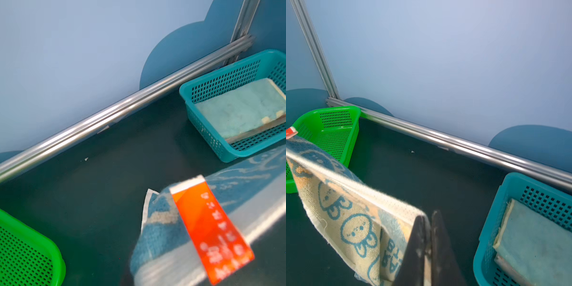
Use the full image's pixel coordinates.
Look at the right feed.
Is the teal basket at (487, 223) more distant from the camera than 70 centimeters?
nope
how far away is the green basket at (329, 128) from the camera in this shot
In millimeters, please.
around 728 millimeters
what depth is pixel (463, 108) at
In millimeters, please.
around 519 millimeters
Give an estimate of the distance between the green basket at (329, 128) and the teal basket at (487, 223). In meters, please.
around 0.734 meters
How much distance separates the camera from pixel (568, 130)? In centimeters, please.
around 41.5 centimeters
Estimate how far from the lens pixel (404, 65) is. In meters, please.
around 0.524 meters
